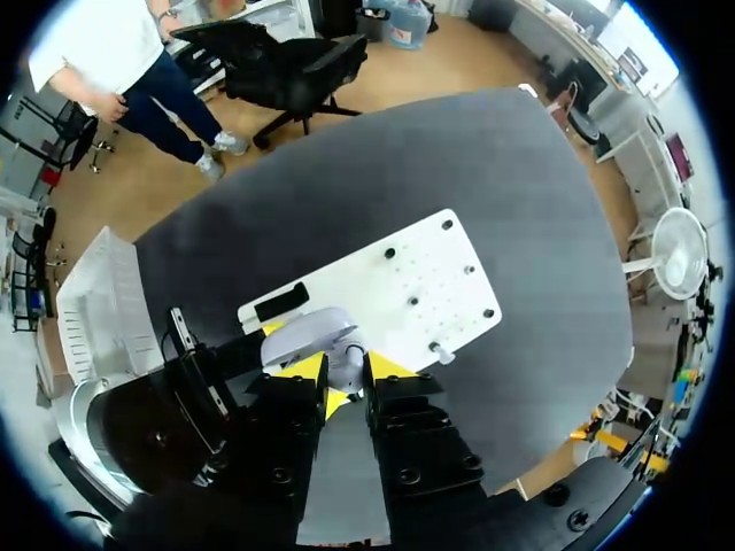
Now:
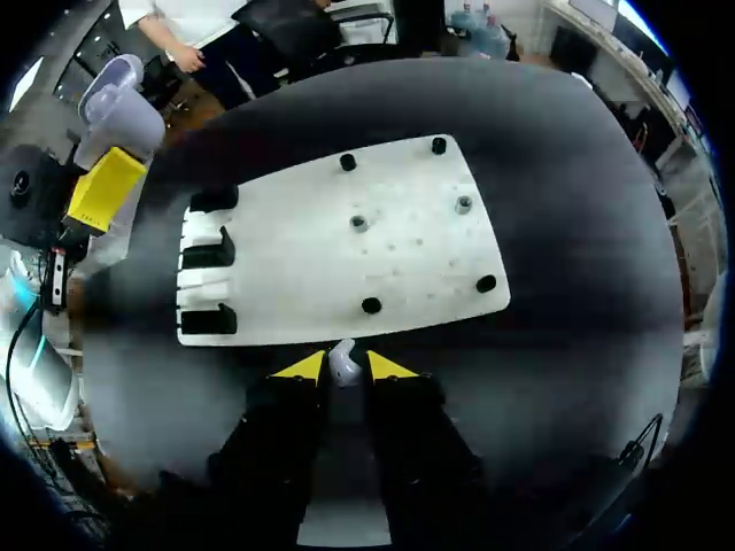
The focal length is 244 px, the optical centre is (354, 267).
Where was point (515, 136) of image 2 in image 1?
[491, 192]
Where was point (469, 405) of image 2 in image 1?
[490, 376]
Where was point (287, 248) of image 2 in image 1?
[366, 327]
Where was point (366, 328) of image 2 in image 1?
[430, 361]
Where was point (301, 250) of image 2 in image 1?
[377, 326]
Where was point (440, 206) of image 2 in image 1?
[456, 272]
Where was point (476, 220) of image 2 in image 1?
[478, 278]
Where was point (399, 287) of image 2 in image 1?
[443, 331]
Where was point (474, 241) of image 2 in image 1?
[479, 291]
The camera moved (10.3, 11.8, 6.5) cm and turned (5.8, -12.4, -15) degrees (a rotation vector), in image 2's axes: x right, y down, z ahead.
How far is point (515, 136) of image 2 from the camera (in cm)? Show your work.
Match in image 1: (491, 192)
Lens distortion: too large to triangulate
Estimated depth ≈ 18.2 cm
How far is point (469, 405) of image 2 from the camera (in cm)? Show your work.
Match in image 1: (490, 376)
Lens distortion: too large to triangulate
Estimated depth ≈ 14.0 cm
